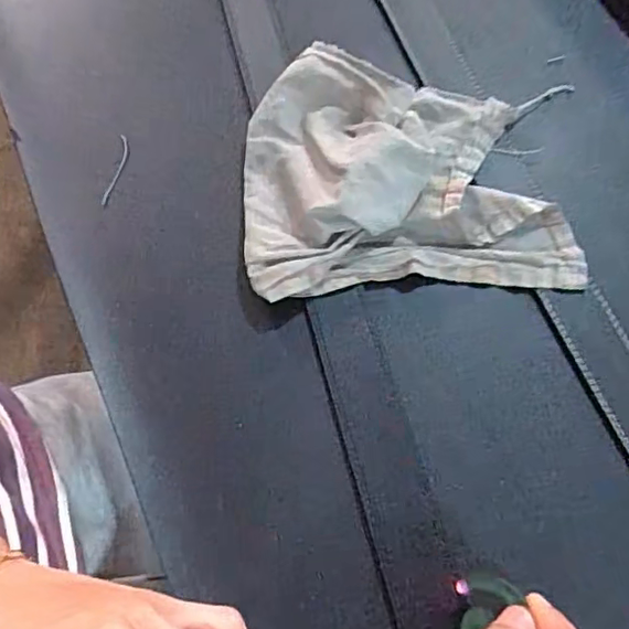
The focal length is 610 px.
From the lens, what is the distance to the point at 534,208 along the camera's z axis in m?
0.340

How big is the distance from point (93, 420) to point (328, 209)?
0.719 ft

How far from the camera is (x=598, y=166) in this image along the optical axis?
373 millimetres

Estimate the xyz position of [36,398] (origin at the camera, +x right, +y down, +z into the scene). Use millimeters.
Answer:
(-188, 57, 416)

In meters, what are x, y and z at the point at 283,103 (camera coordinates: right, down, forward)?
(-0.019, -0.126, 0.368)

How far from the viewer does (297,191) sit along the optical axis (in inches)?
13.69

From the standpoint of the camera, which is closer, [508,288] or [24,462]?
[508,288]

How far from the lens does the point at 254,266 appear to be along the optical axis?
333mm

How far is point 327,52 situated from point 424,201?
10.7 cm

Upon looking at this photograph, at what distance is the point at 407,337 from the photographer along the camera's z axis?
0.341 meters

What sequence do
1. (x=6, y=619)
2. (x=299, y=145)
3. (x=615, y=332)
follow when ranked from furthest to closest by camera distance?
(x=299, y=145) → (x=615, y=332) → (x=6, y=619)

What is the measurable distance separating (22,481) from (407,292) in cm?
25.3

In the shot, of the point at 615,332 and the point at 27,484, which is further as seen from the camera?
the point at 27,484

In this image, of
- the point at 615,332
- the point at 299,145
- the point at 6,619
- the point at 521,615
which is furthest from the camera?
the point at 299,145

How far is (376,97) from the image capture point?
1.158 ft

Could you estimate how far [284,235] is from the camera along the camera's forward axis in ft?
1.109

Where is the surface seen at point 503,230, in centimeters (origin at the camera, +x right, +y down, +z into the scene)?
(10.6, -4.7, 34.6)

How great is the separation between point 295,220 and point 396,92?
9.6 centimetres

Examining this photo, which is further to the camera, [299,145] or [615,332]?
[299,145]

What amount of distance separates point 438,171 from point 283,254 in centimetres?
10.7

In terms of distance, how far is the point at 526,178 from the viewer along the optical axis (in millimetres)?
373

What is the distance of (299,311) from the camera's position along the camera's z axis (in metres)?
0.341
